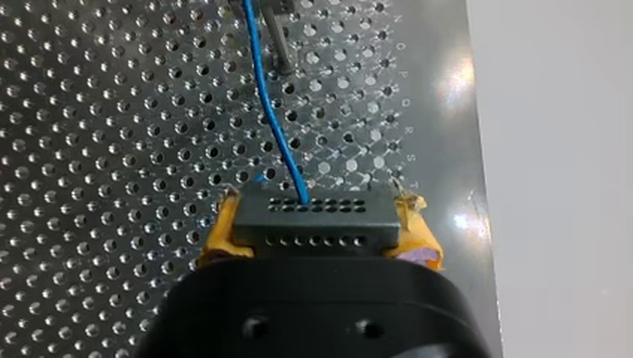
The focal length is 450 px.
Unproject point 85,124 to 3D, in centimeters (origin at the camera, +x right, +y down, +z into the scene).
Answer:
(-16.8, -4.4, 32.9)

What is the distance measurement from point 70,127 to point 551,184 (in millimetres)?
352

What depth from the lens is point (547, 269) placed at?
0.326 m

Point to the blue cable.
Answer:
[272,118]

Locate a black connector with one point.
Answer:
(314, 217)

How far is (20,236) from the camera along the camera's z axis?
1.072ft

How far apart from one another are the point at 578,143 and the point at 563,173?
0.081 ft

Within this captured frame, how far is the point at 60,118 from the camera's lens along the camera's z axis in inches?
12.86

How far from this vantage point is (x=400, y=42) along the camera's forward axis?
0.322 metres

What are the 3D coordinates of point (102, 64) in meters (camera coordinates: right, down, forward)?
(-0.155, -0.087, 0.327)

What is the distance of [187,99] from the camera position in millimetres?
324

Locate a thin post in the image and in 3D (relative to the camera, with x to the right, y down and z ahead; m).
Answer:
(279, 45), at (-0.022, -0.088, 0.284)

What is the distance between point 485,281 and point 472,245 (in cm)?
2.7

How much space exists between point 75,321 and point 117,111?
6.13 inches

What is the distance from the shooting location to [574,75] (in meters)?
0.331

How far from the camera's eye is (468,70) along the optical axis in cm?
32.0

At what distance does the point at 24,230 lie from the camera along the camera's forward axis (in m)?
0.328
